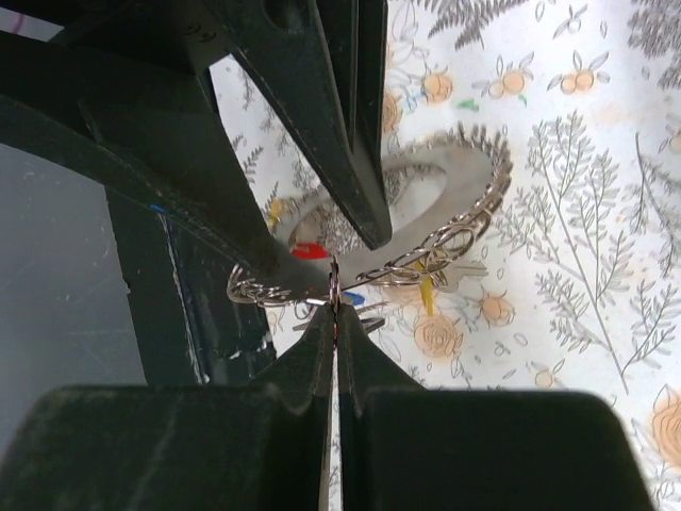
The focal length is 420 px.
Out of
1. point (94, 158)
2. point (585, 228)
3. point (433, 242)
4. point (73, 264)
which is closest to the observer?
point (94, 158)

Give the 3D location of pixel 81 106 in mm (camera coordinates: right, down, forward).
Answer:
(-61, -36, 98)

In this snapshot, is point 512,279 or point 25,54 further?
point 512,279

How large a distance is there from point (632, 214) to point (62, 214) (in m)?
0.437

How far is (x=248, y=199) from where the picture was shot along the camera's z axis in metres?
0.149

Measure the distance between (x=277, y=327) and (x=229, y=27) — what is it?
23.7 cm

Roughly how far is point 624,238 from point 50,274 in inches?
17.73

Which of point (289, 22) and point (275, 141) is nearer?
point (289, 22)

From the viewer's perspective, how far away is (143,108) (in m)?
0.115

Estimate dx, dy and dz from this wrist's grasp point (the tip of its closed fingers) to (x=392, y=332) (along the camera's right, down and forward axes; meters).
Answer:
(0.034, 0.027, 0.119)

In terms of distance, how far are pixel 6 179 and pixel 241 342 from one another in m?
0.302

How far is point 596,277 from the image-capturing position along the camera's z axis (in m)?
0.228

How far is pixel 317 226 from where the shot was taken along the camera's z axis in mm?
279

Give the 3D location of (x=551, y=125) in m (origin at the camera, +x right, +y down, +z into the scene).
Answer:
(0.119, -0.076, 0.235)

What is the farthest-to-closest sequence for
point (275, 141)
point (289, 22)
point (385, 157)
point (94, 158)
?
point (275, 141) → point (385, 157) → point (94, 158) → point (289, 22)

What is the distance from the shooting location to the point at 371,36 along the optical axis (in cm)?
12.5

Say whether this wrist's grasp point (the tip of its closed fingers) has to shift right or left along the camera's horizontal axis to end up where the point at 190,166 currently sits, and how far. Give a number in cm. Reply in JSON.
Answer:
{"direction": "left", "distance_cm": 4.4}

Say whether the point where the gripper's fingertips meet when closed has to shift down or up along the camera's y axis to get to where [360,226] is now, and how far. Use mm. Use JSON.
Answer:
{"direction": "up", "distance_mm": 29}

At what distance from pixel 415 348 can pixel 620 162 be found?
155 millimetres

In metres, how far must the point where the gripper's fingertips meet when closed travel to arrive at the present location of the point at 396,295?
0.123

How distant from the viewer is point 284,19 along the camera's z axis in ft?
0.261

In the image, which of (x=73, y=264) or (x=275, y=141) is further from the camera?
(x=73, y=264)

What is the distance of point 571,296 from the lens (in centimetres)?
23.2

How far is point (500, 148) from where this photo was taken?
243 millimetres

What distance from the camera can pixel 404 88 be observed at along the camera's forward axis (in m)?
0.264

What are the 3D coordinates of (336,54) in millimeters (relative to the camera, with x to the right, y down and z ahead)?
(-1, -54, 109)

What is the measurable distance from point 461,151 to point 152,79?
0.569 ft
